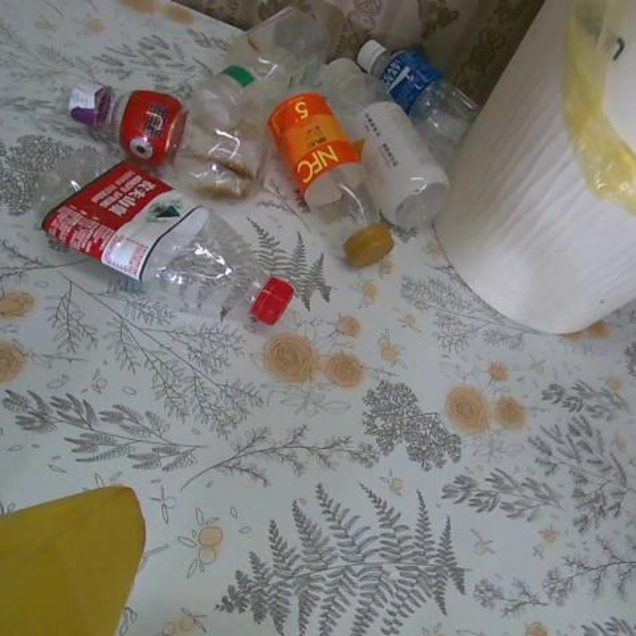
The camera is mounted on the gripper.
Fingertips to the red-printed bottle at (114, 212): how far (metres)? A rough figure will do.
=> 0.32 metres
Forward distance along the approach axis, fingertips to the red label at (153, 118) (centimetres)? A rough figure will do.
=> 33 centimetres
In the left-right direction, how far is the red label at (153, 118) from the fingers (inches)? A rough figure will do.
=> 7 inches left
